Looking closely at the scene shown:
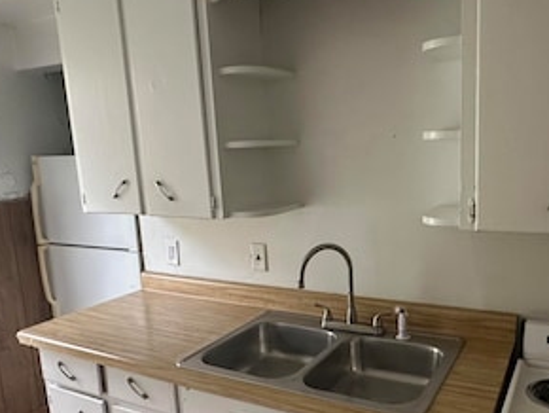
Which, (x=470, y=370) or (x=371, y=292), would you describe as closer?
(x=470, y=370)

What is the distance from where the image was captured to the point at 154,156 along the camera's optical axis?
72.8 inches

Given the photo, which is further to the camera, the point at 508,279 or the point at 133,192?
the point at 133,192

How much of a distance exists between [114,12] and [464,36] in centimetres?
123

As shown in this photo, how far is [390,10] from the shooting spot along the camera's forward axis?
5.42ft

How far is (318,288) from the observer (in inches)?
75.3

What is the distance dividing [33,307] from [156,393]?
1.60 m

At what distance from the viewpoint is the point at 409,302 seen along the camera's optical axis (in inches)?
66.9

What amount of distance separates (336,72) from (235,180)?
0.53 metres

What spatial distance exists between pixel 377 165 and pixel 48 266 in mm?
2016

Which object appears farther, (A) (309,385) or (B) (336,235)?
(B) (336,235)

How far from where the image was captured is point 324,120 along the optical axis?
1.85m

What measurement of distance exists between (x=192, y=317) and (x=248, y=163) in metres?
0.66

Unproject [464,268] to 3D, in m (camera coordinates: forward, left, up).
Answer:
(1.59, -0.67, -0.22)

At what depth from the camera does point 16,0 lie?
2.32 m

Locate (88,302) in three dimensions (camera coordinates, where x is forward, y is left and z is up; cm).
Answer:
(271, 97, -53)

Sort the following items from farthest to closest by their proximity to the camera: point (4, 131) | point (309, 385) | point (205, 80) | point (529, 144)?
point (4, 131), point (205, 80), point (309, 385), point (529, 144)

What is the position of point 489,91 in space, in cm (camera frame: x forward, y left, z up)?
(118, -55, 28)

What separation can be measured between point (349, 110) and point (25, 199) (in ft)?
6.46

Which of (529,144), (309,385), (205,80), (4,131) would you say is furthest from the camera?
(4,131)

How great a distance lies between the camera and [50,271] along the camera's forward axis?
286cm

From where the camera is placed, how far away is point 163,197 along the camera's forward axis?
185 cm

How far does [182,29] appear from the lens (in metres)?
1.70
